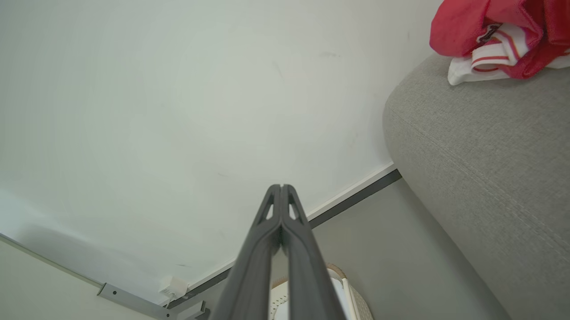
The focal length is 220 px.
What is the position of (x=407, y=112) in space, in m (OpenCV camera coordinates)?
(0.200, -0.105, 0.346)

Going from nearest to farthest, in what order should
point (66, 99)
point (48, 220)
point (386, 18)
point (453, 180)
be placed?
1. point (453, 180)
2. point (386, 18)
3. point (66, 99)
4. point (48, 220)

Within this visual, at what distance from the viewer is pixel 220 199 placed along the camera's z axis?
2.360 ft

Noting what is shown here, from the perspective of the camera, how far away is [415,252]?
52.3cm

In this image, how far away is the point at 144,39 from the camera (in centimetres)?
46.4

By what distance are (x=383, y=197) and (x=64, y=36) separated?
925 mm

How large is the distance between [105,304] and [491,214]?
107.4 cm

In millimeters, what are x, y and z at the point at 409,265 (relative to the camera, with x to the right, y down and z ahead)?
(304, 213, 512)

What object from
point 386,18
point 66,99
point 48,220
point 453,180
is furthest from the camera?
point 48,220

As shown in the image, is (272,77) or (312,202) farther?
(312,202)

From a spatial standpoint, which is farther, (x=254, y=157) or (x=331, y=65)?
(x=254, y=157)

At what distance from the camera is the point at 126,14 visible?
0.44 m

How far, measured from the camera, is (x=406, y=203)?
2.047 feet

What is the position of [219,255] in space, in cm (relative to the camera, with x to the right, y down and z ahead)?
(-26.4, 32.2, 88.7)

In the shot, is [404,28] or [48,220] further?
[48,220]

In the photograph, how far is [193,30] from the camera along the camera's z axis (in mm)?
458

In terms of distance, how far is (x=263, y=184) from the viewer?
69.0 cm

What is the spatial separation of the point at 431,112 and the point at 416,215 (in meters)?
0.38

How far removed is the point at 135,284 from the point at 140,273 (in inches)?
4.35

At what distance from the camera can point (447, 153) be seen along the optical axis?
257 mm

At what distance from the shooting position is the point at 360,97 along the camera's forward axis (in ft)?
1.79

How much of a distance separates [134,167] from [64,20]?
375mm

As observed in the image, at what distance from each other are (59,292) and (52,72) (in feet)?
2.20
